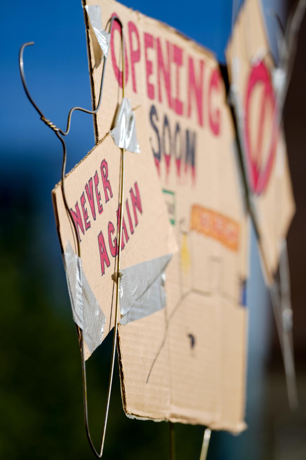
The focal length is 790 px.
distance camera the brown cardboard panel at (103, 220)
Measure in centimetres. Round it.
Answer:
Approximately 75cm.
